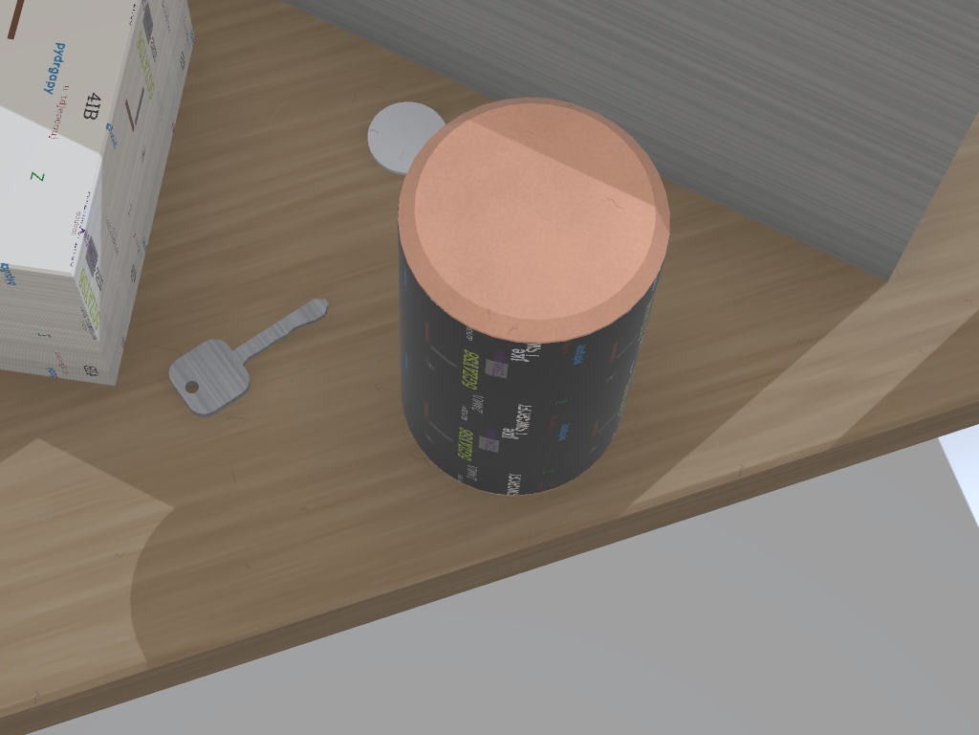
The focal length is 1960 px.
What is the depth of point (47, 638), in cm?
55.0
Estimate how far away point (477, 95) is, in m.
0.621
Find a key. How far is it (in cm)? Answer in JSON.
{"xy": [228, 365], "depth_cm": 58.0}
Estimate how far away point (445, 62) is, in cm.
61.6
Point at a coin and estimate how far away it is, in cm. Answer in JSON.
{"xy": [402, 134], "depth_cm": 61.3}
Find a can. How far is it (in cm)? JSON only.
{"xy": [525, 290], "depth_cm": 46.2}
